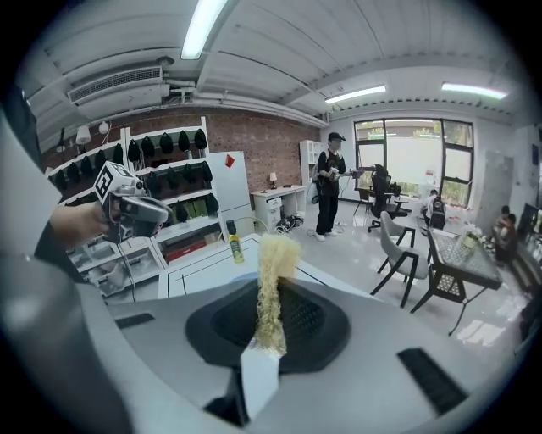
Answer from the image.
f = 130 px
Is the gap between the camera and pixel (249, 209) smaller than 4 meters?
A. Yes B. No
A.
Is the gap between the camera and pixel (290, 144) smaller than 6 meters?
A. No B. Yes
B.
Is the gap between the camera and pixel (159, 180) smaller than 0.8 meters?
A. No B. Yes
A.
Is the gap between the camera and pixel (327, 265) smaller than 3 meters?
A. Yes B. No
A.
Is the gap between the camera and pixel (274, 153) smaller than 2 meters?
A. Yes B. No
B.
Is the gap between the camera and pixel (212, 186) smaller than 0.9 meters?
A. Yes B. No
B.
